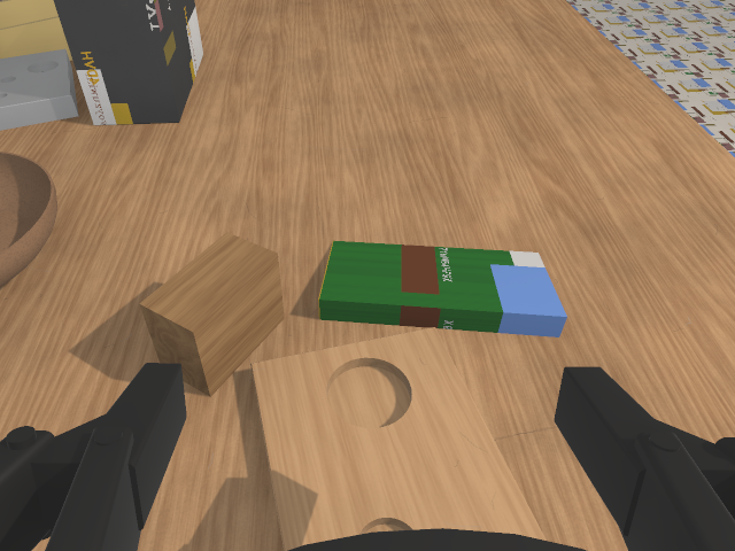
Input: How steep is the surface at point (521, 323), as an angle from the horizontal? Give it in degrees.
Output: 90 deg
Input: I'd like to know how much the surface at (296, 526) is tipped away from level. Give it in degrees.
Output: 0 deg
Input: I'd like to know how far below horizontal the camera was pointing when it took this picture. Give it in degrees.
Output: 42 deg
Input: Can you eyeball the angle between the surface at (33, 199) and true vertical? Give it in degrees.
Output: 44 deg
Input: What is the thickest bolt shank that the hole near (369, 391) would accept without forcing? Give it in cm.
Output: 3 centimeters
